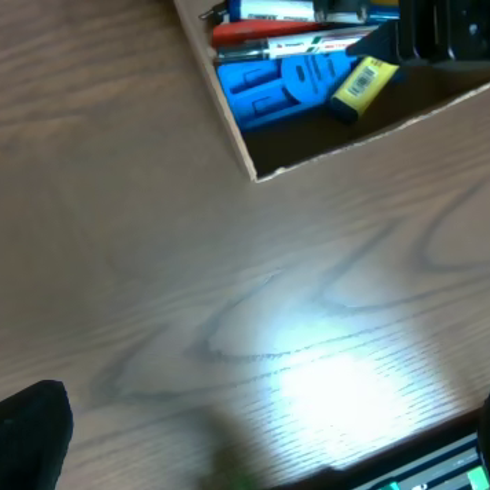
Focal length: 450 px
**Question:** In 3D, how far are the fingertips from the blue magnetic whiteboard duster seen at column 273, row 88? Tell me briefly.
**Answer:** I estimate 29.5cm.

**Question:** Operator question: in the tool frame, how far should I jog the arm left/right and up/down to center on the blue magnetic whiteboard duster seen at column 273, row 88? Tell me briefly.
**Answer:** Move the gripper 0.1cm to the right and 3.1cm up.

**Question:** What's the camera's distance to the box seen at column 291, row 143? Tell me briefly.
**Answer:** Depth: 37.2cm.

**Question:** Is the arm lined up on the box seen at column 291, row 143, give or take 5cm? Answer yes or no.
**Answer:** Yes.

